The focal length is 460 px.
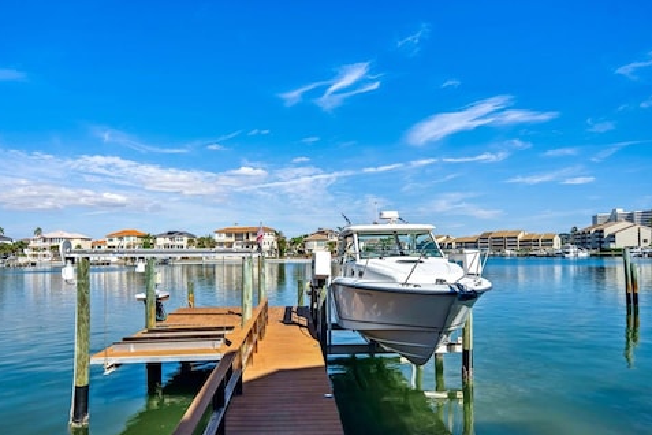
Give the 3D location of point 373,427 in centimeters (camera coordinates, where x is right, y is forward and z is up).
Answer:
(104, 989, -464)

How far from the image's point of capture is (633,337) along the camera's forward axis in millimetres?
20051

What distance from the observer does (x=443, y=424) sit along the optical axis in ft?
33.3

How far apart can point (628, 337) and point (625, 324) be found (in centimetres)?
329

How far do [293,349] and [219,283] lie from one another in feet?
135

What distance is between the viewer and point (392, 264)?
10.2 metres

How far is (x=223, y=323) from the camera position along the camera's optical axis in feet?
44.6

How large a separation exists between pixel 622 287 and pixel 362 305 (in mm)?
40521

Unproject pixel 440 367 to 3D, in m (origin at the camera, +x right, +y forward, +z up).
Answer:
(3.46, 13.93, -4.59)

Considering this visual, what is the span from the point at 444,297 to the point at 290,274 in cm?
6295

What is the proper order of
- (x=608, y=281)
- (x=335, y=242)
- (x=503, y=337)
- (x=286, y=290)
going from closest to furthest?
(x=335, y=242), (x=503, y=337), (x=286, y=290), (x=608, y=281)

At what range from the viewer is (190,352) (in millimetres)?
9625

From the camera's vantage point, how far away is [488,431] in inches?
380

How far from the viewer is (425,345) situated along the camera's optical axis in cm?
964

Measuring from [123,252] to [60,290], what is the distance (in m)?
37.2

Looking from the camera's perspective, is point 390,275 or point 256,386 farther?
point 390,275

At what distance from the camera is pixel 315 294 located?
1548cm

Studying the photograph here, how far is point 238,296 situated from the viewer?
36.3 metres

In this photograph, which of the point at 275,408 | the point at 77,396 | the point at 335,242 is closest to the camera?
the point at 275,408

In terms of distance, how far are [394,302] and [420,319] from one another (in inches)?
24.0

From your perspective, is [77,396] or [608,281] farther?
[608,281]

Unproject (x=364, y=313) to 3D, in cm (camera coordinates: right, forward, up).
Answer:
(86, 1049, -224)
